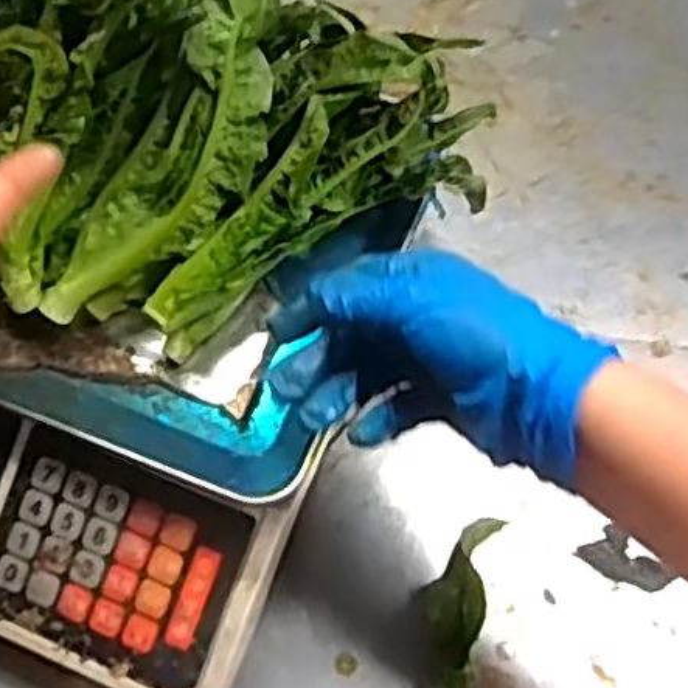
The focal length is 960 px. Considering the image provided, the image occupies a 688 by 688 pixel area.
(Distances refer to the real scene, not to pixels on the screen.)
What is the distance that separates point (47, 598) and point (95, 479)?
0.206 ft

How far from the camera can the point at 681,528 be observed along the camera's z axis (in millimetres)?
335

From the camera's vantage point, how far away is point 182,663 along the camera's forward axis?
1.574 ft

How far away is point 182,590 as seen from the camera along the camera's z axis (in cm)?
48.0

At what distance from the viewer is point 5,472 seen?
490mm

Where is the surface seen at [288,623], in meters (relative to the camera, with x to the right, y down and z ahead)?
(-0.030, 0.145, 0.529)

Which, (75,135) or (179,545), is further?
(179,545)

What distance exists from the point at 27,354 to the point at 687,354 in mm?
386

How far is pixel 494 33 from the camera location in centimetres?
70.4

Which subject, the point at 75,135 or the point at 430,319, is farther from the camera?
the point at 75,135

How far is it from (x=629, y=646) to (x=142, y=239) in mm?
331

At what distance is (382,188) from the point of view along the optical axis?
47.8 cm

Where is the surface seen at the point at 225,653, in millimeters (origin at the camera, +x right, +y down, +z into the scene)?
(-56, 142, 470)

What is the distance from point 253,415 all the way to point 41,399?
10.1 centimetres

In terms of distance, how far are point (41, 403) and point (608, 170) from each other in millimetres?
401

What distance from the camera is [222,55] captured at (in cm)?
42.8

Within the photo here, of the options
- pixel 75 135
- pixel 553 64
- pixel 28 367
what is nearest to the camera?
pixel 75 135

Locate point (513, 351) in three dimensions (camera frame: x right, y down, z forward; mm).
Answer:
(61, 2, 352)

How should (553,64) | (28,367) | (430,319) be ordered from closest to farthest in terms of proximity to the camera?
(430,319) → (28,367) → (553,64)

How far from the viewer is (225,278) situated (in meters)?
0.450

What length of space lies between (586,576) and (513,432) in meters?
0.209

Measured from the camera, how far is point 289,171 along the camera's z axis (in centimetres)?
43.9
